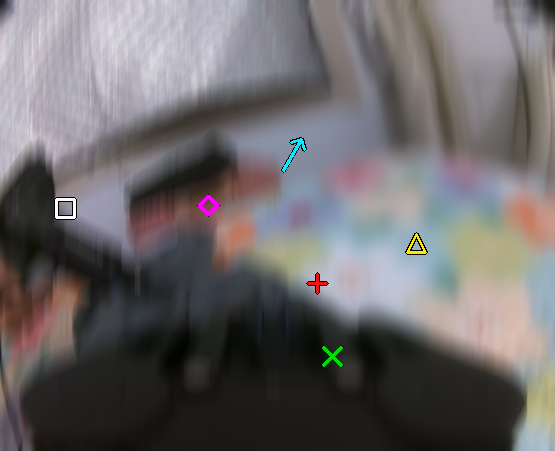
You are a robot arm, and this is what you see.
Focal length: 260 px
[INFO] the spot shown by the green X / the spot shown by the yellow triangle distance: 29cm
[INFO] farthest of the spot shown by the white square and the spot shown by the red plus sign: The spot shown by the white square
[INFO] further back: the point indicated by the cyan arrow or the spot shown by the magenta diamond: The point indicated by the cyan arrow
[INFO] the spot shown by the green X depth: 6cm
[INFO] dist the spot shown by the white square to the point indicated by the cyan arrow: 92cm
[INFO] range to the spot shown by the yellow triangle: 29cm
